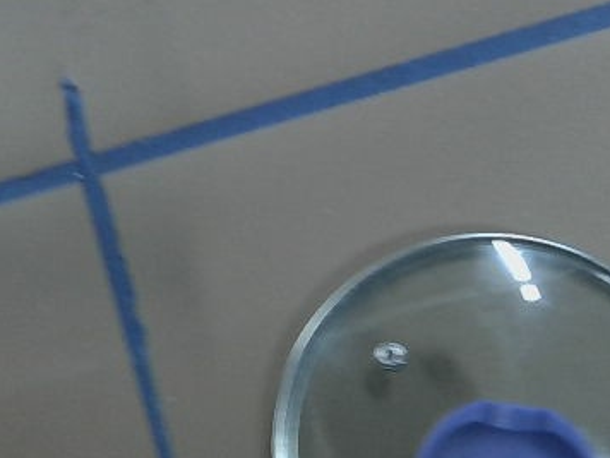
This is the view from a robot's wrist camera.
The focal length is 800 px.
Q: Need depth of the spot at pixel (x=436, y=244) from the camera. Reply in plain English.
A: Looking through the camera, the spot at pixel (x=436, y=244) is about 0.320 m away.
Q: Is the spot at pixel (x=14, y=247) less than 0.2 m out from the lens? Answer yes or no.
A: no
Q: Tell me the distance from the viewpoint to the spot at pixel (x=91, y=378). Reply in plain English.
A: In this image, the depth of the spot at pixel (x=91, y=378) is roughly 0.338 m.
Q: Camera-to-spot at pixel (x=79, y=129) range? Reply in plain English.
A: The spot at pixel (x=79, y=129) is at a depth of 0.341 m.
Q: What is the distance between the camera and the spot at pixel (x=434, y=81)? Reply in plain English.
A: Relative to the camera, the spot at pixel (x=434, y=81) sits at a depth of 0.325 m.
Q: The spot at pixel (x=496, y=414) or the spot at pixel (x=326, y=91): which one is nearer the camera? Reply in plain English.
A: The nearer to the camera, of the spot at pixel (x=496, y=414) and the spot at pixel (x=326, y=91), is the spot at pixel (x=496, y=414).
